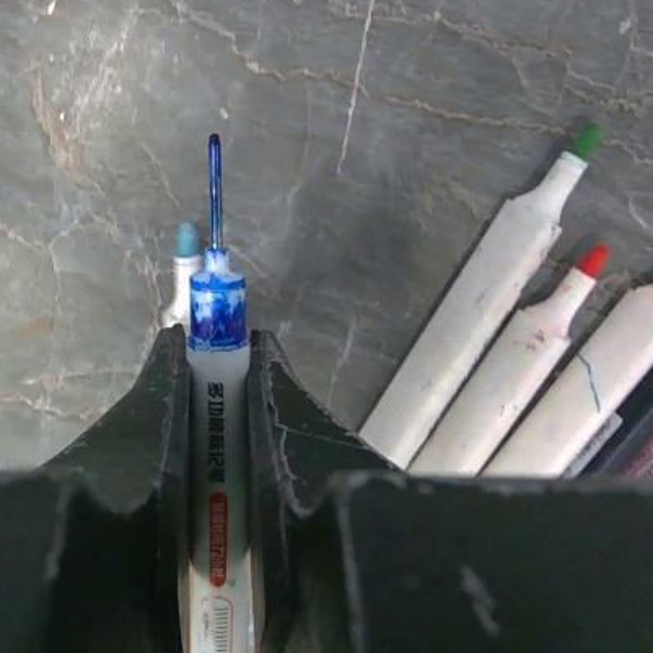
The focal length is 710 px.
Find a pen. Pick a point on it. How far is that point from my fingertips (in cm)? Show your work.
Where the fingertips would meet: at (225, 344), depth: about 15.0 cm
Pen: at (512, 249), depth: about 14.1 cm
Forward = object depth - fingertip depth = 14.1 - 15.0 = -0.9 cm
Right of the fingertips: about 5.8 cm
Down from the fingertips: about -2.0 cm
Distance = sqrt(forward^2 + right^2 + down^2) = sqrt((-0.9)^2 + 5.8^2 + (-2.0)^2) = 6.2 cm
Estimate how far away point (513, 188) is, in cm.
14.7
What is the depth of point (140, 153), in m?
0.155
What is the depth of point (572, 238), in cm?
14.8
